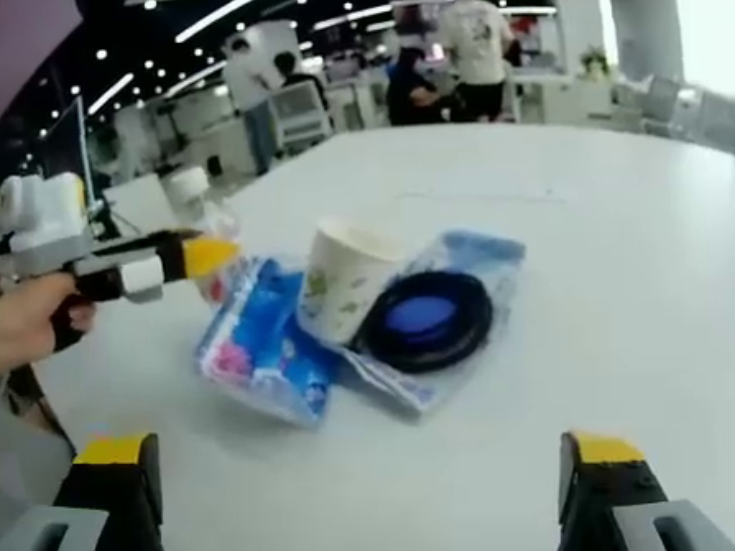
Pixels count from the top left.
Input: Suppose the fingers open to 10 cm. Is the paper cup too wide to slip between them? Yes or no?
Output: no
Input: In this photo, with respect to the paper cup, does the bottle appear left or right?
Output: left
